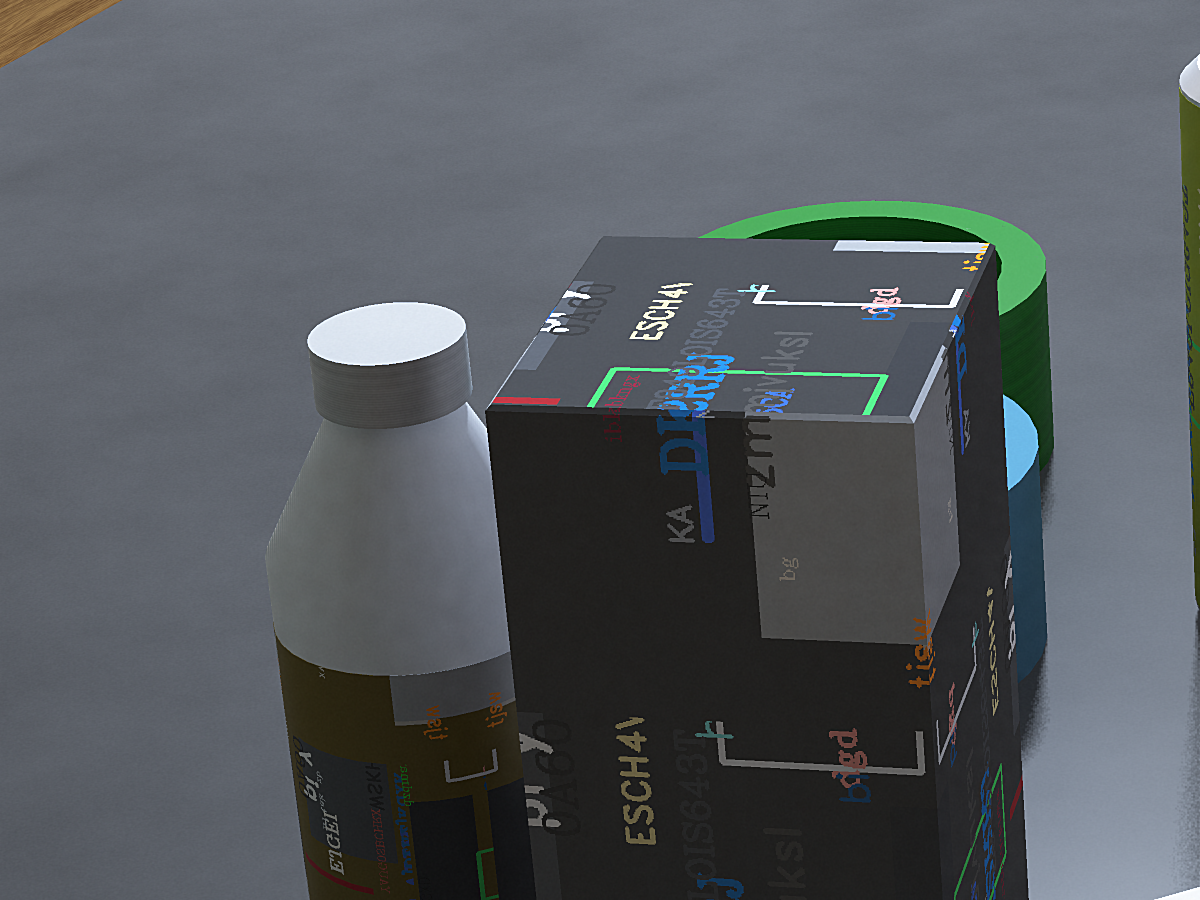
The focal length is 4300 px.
1. When you look at this picture and think about how far things are from the camera, which would you say is nearer, the point at (x=1175, y=246) or the bottle at (x=398, y=624)?
the bottle at (x=398, y=624)
2. What's the depth to the point at (x=735, y=878), in centimeters? Roughly is fine. Say it as you would aloud.
seventy centimetres
3. Camera distance of the point at (x=1107, y=423), in centimeters? Roughly is fine. Say it as you would aloud.
one hundred nine centimetres
4. Tell me the distance from the camera to the point at (x=1175, y=212). (in centimeters) Roughly is fine. Say it as you would aloud.
one hundred twenty-two centimetres
5. I'd like to know the distance between the bottle at (x=398, y=624) and the point at (x=735, y=878). (in centimeters) Roughly is fine. Say it as you would aloud.
thirteen centimetres
6. How far from the camera would you say the point at (x=410, y=736) is, in centimeters? Roughly is fine. Say it as you would aloud.
eighty-one centimetres
7. If I'm looking through this camera, how far away is the point at (x=1171, y=160), in centimeters? Roughly is fine. Say it as you would aloud.
one hundred twenty-five centimetres
8. If I'm looking through this camera, how far away is the point at (x=629, y=198), in centimeters? Roughly is fine. Say it as you would aloud.
one hundred twenty-six centimetres
